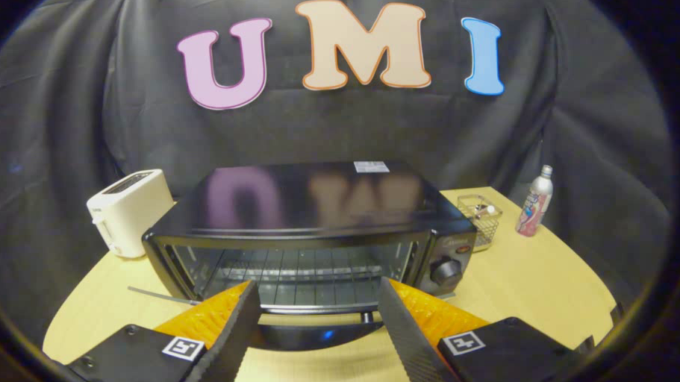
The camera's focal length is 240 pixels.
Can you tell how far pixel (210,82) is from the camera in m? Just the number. 0.552
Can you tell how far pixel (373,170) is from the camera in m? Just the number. 0.340
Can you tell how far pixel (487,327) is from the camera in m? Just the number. 0.068
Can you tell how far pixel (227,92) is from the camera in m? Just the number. 0.570
